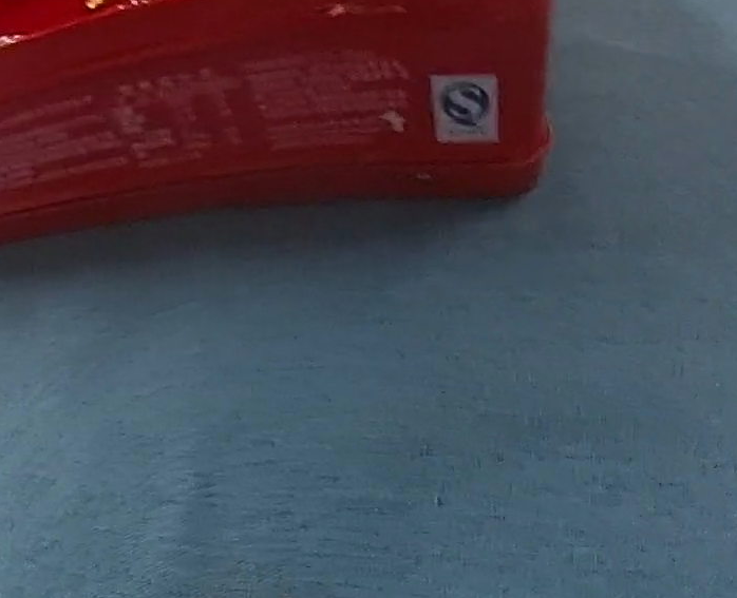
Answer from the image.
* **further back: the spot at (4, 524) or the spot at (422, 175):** The spot at (422, 175)
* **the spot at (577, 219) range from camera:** 17 cm
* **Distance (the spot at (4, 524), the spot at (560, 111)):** 20 cm
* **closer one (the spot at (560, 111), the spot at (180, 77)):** The spot at (180, 77)
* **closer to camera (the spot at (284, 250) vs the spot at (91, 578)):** The spot at (91, 578)
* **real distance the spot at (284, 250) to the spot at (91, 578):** 10 cm
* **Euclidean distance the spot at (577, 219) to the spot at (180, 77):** 10 cm
